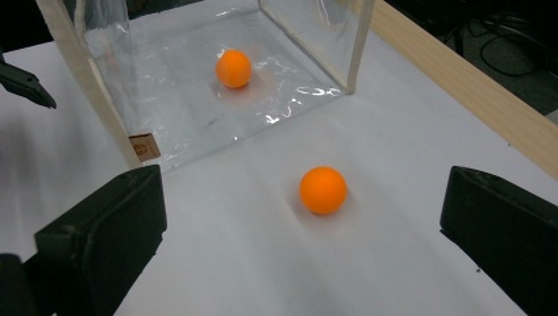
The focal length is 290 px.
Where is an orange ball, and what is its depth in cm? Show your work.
Position in the image: (233, 67)
Edges: (233, 50), (233, 87)
Size in pixels = 87 - 50 = 37 px
Real size ~ 3.9 cm
Distance = focal length * real size / size in pixels = 290 * 3.9 / 37 = 30.6 cm
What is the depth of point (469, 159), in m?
0.283
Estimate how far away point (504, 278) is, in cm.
6.9
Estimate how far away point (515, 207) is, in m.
0.065
